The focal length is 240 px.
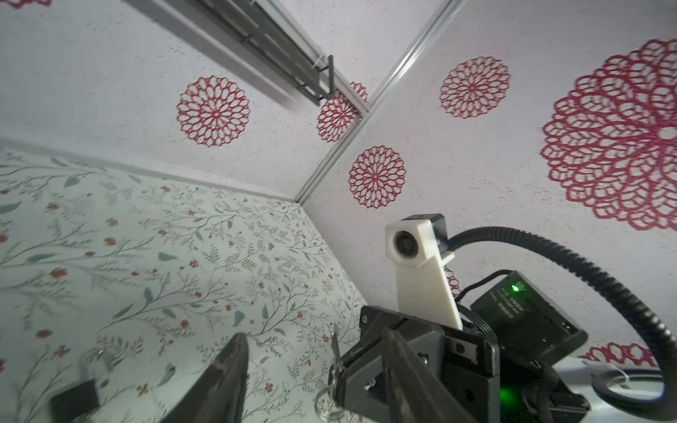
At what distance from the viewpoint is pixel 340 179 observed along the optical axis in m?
0.91

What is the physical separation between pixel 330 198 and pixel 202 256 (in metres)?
0.56

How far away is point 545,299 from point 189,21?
2.014 feet

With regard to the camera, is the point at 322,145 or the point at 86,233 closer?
the point at 86,233

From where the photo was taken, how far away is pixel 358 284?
0.84 metres

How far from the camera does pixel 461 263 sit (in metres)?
0.66

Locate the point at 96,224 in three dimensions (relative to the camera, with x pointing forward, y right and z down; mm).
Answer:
(377, -355, 23)

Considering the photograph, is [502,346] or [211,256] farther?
[211,256]

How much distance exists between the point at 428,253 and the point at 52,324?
40.6 centimetres

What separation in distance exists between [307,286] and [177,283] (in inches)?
12.14

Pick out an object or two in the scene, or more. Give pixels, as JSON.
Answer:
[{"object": "small metal ring", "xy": [324, 399]}]

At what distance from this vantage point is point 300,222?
2.745 ft

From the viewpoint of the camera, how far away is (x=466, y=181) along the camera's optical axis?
0.66 meters

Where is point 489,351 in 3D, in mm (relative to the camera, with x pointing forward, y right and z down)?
(152, 111, 86)

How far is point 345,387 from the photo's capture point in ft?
0.43

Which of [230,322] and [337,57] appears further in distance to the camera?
[337,57]

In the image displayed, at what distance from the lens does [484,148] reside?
0.64 m

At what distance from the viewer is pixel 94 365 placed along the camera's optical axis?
0.880 ft
